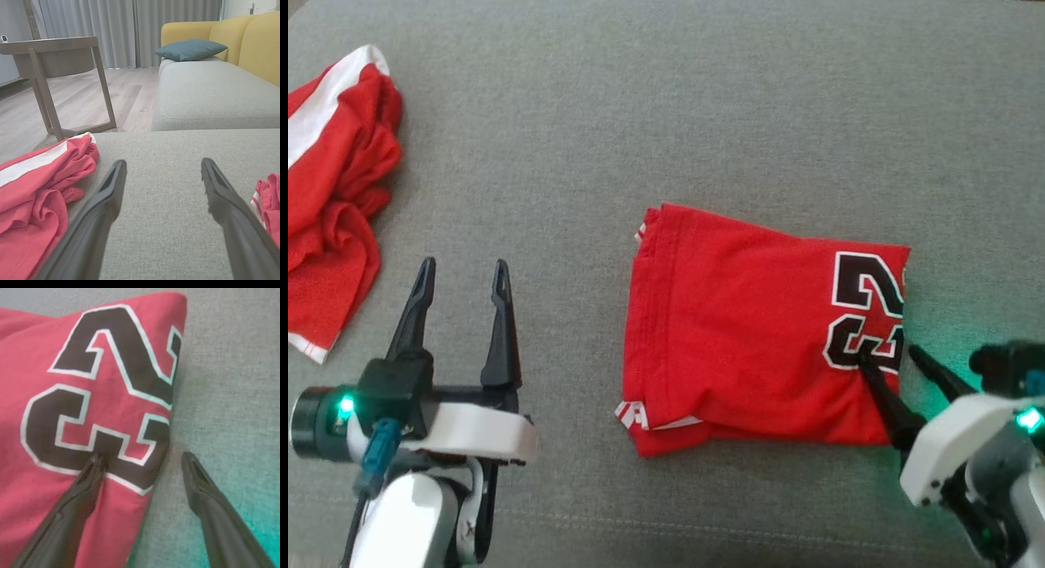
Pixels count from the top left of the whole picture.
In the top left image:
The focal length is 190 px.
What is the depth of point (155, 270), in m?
0.18
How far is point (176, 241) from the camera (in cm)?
20.6
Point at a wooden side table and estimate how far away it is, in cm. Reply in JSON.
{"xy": [50, 58], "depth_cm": 81.3}
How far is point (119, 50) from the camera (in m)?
3.44
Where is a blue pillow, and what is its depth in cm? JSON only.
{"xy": [190, 49], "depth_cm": 156.1}
